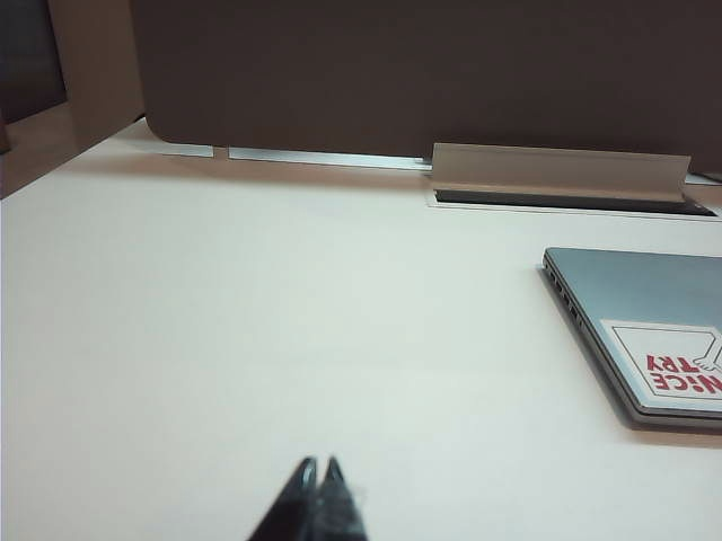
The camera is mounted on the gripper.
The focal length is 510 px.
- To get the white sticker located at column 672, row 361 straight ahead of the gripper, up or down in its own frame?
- down
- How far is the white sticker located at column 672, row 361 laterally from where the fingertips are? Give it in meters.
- right: 0.219 meters
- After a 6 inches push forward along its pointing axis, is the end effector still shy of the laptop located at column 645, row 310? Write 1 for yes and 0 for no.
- 1
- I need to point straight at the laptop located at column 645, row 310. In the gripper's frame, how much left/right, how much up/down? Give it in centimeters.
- right: 23.0 centimeters, down: 15.1 centimeters
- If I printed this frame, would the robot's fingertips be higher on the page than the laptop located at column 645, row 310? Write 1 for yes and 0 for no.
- 0
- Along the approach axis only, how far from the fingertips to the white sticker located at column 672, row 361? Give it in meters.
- about 0.223 meters
